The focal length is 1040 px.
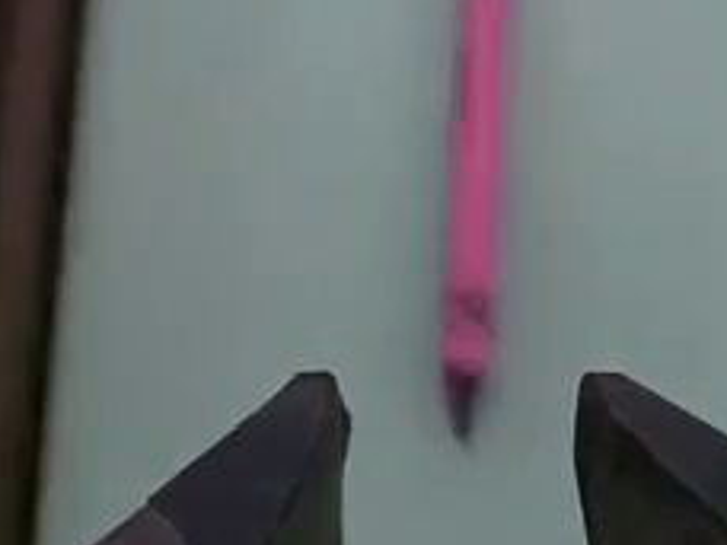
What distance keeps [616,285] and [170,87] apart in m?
0.086

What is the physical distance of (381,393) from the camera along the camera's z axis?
0.176 m

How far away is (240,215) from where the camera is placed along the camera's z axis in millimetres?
181

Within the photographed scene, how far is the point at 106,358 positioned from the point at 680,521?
0.121 meters

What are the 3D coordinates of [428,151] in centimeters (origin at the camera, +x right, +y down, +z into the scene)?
(1.1, -2.1, 18.1)

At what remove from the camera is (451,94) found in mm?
182

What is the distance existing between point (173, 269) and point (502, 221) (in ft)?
0.189

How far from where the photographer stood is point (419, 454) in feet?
0.574

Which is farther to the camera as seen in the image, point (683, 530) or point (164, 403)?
point (164, 403)

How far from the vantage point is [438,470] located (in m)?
0.175

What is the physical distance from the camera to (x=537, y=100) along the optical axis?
0.596ft

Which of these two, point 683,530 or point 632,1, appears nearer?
point 683,530

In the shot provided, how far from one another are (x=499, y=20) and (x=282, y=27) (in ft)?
0.126

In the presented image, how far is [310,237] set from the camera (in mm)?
180

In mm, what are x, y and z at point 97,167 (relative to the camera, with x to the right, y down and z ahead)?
(-47, -19, 182)

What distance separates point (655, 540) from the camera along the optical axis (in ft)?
0.276

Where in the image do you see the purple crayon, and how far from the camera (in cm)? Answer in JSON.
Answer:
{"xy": [473, 157], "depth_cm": 17.6}
